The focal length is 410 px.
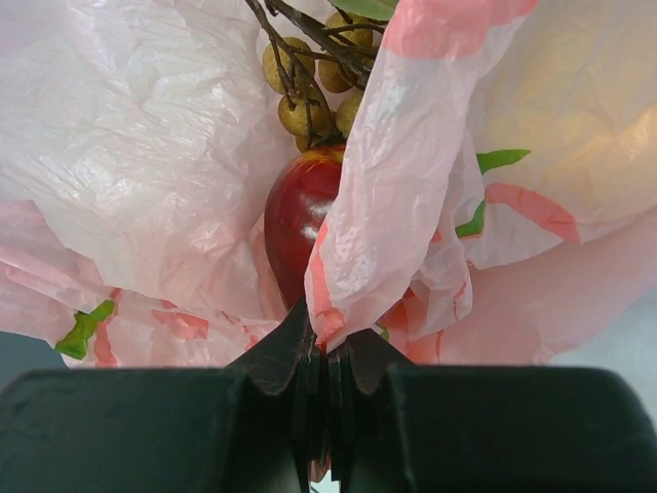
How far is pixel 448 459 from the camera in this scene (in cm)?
3.1

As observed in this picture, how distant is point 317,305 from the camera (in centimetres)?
10.2

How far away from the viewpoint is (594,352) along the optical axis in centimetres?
21.0

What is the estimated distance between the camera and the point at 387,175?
0.097 meters

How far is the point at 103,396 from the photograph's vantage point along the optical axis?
3.4 cm

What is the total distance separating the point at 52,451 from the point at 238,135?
196 millimetres

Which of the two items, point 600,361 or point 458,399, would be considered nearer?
point 458,399

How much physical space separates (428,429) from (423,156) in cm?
7.4

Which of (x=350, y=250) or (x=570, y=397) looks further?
(x=350, y=250)

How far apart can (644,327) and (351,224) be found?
18.3 cm

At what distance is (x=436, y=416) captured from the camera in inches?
1.31

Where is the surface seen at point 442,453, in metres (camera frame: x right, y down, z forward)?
(0.009, 0.016, 0.031)

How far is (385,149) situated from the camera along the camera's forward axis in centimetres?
9.6

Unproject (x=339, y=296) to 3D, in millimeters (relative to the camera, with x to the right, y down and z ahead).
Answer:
(3, 13, 102)

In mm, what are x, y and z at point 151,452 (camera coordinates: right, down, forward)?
(-14, 16, 31)

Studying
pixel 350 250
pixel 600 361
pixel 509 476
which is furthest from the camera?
pixel 600 361

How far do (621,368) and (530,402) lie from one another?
220 millimetres

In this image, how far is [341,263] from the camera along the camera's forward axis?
10.2cm

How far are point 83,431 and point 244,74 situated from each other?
0.689 ft

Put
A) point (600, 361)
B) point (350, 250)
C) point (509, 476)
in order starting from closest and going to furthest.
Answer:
point (509, 476), point (350, 250), point (600, 361)

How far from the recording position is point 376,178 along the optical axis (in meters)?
0.098

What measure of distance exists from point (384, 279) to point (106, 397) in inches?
2.97
